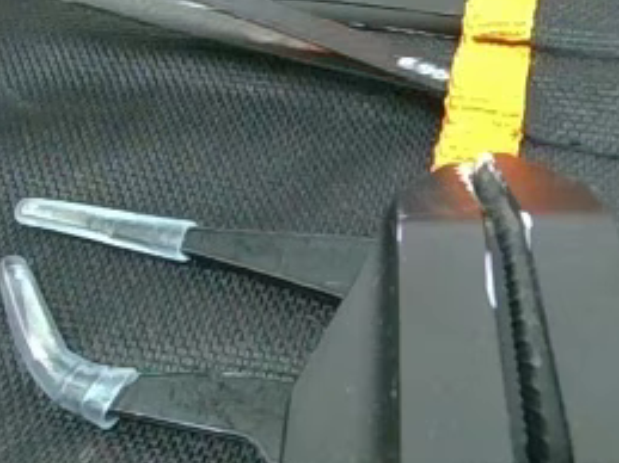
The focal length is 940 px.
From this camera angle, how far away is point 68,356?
0.108 m

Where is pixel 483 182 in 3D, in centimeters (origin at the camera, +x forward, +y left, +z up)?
(9.2, -1.7, 0.5)

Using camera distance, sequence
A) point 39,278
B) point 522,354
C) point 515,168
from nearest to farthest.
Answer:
1. point 522,354
2. point 515,168
3. point 39,278

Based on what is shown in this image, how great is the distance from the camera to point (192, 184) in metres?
0.121

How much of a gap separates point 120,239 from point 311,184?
0.024m

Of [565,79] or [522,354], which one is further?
[565,79]

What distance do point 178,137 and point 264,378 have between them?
1.52 inches

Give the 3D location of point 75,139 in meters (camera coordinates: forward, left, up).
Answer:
(0.127, 0.031, 0.012)

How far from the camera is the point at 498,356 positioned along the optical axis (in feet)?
0.215

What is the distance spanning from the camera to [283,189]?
12.0 cm

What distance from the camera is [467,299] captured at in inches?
2.74

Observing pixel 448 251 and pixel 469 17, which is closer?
pixel 448 251

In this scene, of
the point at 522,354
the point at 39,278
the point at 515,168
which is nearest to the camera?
the point at 522,354

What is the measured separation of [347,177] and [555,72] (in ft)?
0.101

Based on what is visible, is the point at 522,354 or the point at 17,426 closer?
the point at 522,354

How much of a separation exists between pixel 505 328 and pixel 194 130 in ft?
0.223

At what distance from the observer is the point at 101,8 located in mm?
135

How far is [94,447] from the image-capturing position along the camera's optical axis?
103 millimetres

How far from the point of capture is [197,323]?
11.0 centimetres

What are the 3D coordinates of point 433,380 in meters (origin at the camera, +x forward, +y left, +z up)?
(0.064, -0.008, -0.010)

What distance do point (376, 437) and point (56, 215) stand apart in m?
0.069

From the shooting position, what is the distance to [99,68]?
134 mm
